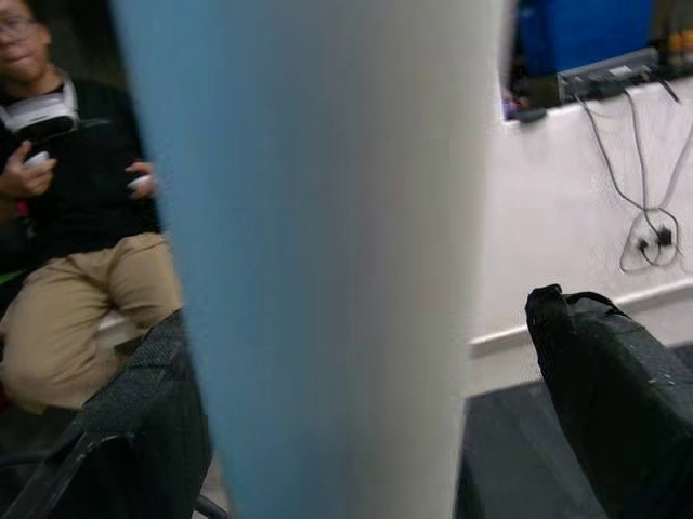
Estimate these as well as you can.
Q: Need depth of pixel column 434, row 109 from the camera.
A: 2.1 in
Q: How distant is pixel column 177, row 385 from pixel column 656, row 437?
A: 2.9 in
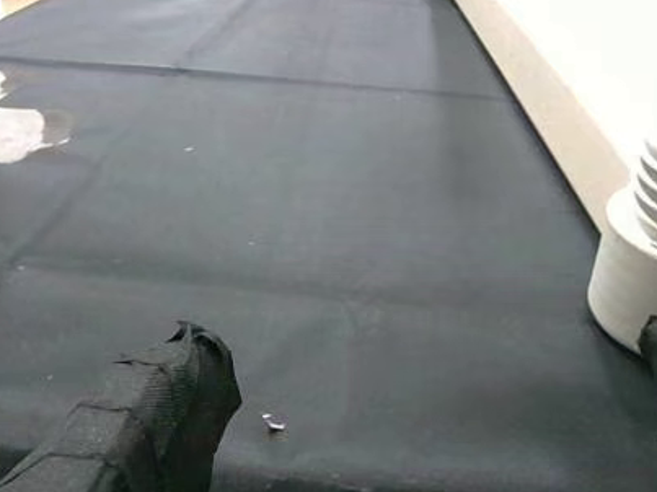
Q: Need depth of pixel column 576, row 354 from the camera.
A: 7.8 in
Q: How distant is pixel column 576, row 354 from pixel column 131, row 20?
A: 16.5 in
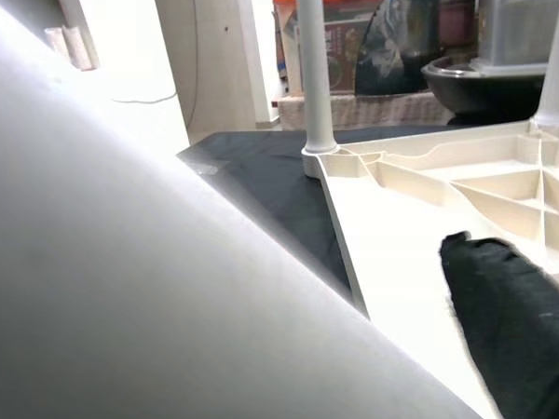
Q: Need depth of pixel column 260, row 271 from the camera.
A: 2.4 in
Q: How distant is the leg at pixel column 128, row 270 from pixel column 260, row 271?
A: 0.8 in
